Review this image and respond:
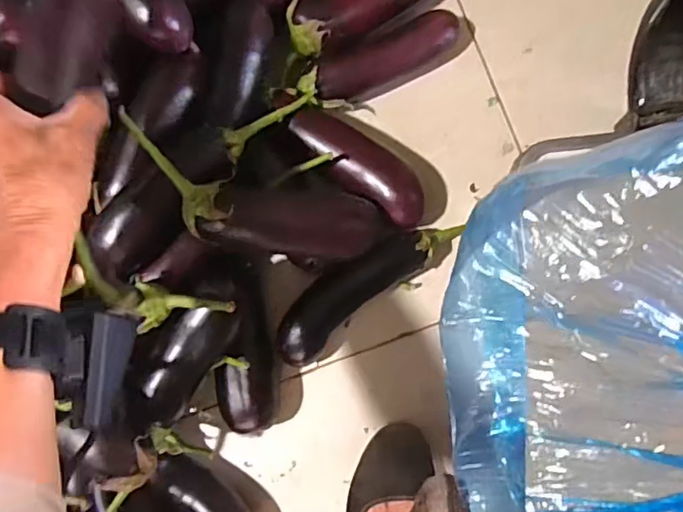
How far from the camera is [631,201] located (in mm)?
237

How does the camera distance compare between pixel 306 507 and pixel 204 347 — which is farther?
pixel 306 507

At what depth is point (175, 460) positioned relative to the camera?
56.5 centimetres

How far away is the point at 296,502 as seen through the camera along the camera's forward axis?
23.16 inches

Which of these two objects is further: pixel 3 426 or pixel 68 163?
pixel 68 163

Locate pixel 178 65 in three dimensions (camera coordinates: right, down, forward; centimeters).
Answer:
(-15.4, -18.0, 56.0)

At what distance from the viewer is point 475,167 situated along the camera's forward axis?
59.3 cm

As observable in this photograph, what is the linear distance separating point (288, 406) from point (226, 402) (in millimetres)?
65

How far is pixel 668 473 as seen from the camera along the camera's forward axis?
0.861 feet

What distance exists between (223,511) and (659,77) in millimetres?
583

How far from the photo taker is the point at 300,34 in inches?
23.09

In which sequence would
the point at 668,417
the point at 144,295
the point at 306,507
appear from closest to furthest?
the point at 668,417 < the point at 144,295 < the point at 306,507

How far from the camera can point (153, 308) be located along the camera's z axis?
1.605 feet

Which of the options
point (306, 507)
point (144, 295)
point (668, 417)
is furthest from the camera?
point (306, 507)

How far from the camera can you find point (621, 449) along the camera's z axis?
271 mm

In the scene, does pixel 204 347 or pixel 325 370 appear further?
pixel 325 370

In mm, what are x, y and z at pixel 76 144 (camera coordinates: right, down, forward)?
(-165, -68, 367)

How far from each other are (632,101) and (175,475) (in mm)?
570

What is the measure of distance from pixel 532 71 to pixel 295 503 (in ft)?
1.683

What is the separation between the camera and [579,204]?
252 millimetres

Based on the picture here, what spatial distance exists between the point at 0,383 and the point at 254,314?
298 millimetres

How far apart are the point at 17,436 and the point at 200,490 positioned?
328 mm

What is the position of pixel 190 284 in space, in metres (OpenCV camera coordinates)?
(-0.138, 0.027, 0.531)
